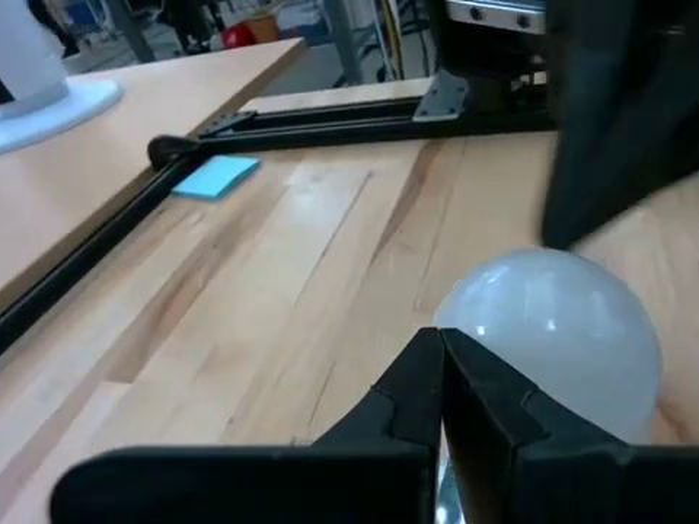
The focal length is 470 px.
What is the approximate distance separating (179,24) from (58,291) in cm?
296.5

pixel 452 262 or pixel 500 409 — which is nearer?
pixel 500 409

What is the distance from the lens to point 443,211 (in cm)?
39.6

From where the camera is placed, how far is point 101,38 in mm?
3403

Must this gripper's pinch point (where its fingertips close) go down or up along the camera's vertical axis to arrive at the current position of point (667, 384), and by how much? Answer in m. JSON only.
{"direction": "down", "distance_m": 0.044}

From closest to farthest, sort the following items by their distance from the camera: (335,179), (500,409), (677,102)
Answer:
(500,409) < (677,102) < (335,179)

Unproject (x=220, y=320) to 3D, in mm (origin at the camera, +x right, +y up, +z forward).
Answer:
(-96, -44, 366)

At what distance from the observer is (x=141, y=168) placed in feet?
2.09

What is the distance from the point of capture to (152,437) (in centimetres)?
29.9

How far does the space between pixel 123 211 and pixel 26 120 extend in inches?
21.60

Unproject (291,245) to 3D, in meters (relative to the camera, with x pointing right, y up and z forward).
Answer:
(-0.049, 0.015, 0.419)

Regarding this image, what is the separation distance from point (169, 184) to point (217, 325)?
0.886 ft

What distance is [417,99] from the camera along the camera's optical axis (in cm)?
54.8

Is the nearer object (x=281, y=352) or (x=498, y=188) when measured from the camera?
(x=281, y=352)

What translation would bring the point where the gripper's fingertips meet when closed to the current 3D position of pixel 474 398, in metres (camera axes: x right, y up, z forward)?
(-0.002, -0.002, -0.035)

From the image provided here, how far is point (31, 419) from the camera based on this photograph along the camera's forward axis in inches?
13.43

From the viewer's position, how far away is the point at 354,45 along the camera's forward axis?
233.2cm

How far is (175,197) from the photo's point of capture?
55.5 cm

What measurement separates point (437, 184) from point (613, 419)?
0.34m

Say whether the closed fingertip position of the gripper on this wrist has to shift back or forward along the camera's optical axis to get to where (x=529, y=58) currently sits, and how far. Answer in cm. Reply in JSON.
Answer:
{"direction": "forward", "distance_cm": 7.4}

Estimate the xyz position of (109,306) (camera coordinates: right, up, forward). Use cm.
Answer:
(-20.2, -3.8, 42.2)

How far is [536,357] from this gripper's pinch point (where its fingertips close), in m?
0.02

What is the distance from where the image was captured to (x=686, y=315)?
254mm

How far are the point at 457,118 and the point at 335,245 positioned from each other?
7.80 inches

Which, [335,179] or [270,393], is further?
[335,179]

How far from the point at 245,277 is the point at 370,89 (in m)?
0.37

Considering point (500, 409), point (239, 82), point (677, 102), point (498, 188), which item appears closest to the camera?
point (500, 409)
